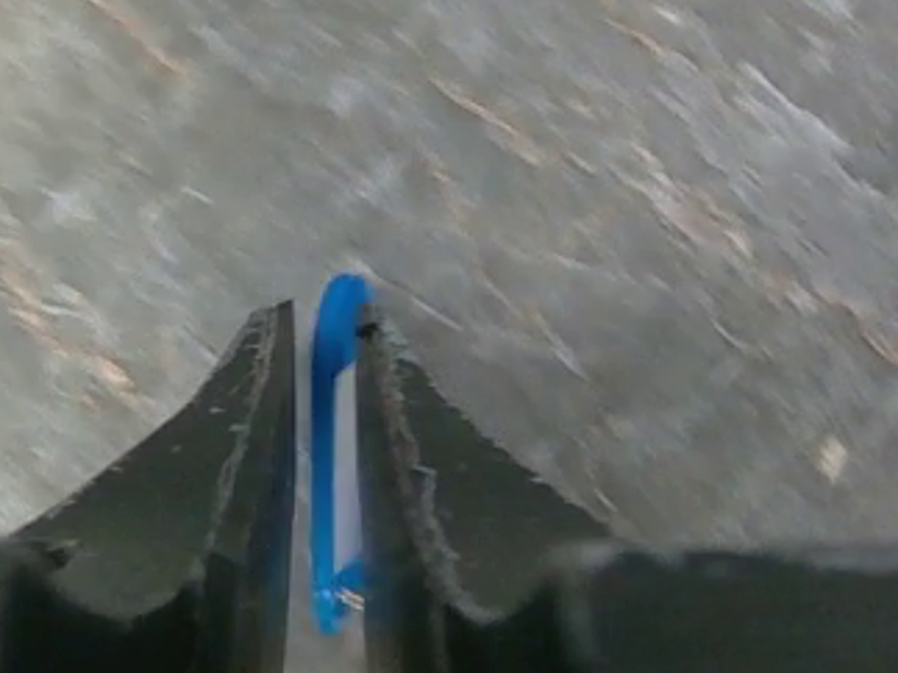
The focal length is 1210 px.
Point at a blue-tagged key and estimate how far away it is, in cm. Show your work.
Pixel: (337, 552)
Edges: (334, 630), (341, 276)
Apparent size = √((341 − 334)² + (630 − 276)²) = 354 px
Actual size ≈ 4.9 cm
Depth = focal length × actual size / apparent size = 1210 × 4.9 / 354 = 16.7 cm
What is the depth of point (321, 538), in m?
0.171
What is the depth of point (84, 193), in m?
0.172
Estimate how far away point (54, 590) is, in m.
0.040
